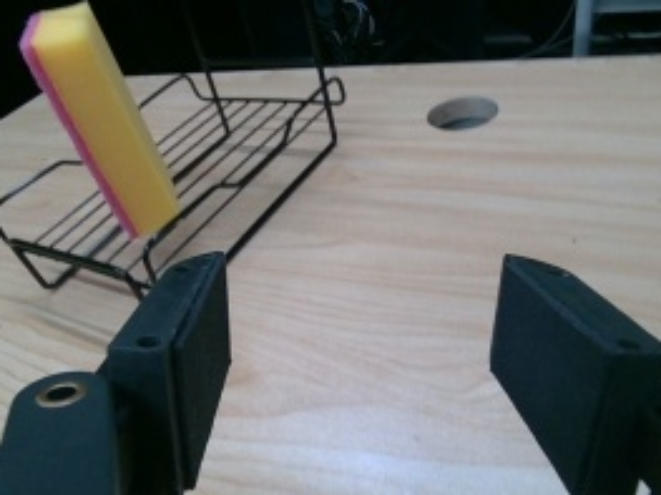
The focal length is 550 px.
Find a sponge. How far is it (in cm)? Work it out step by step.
Pixel: (66, 48)
Endpoints: (71, 135), (134, 103)
Span in the image = √((134 − 71)² + (135 − 103)²) = 71 px
True span ≈ 3.3 cm
Distance from the camera = focal length × true span ÷ span in the image = 550 × 3.3 ÷ 71 = 25.6 cm
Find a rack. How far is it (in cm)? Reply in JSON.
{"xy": [242, 144], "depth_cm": 44.1}
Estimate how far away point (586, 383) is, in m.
0.075
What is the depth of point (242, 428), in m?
0.237
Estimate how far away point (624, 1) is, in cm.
138.1
